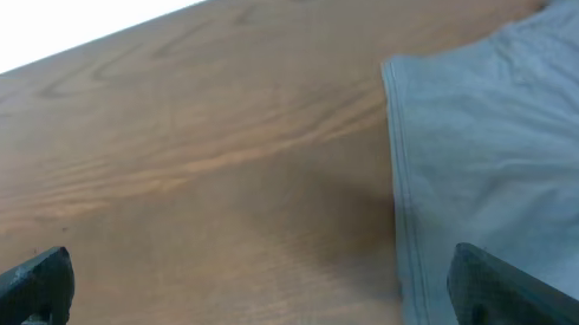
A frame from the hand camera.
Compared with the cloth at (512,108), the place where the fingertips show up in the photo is lower.
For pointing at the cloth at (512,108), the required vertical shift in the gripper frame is down.
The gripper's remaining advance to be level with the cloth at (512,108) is 26.0 cm.
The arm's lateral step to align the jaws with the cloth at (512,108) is 23.3 cm right.
